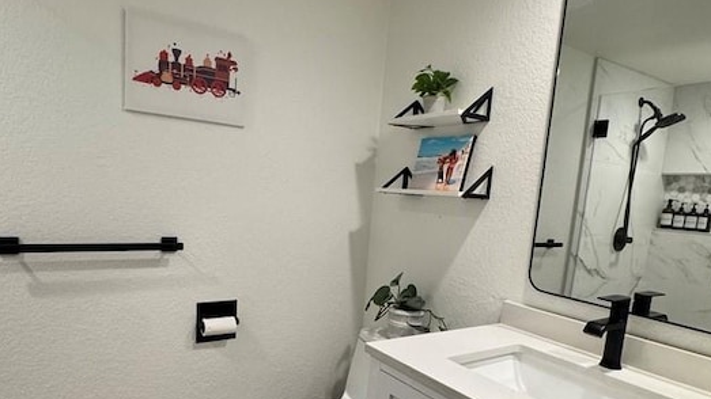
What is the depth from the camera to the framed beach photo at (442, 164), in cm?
179.1
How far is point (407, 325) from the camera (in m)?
1.829
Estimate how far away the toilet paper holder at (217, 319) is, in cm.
183.5
